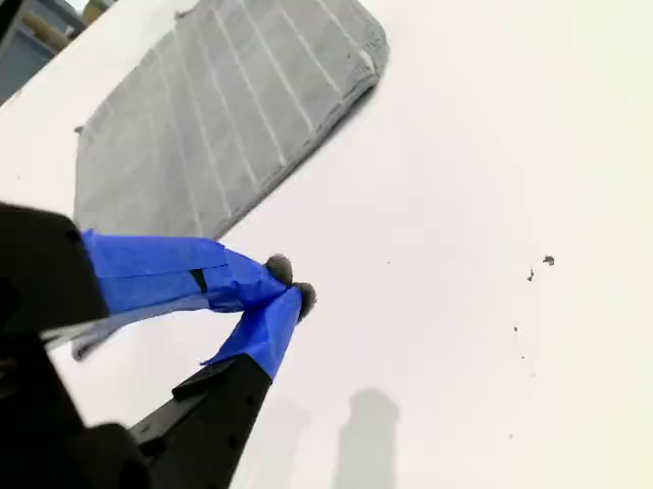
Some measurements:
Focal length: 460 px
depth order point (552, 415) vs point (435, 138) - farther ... Point (435, 138)
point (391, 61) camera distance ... 264 mm
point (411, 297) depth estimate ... 196 mm
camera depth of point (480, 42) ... 232 mm
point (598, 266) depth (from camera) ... 159 mm
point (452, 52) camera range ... 240 mm
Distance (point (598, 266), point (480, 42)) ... 132 mm
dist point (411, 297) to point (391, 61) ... 145 mm
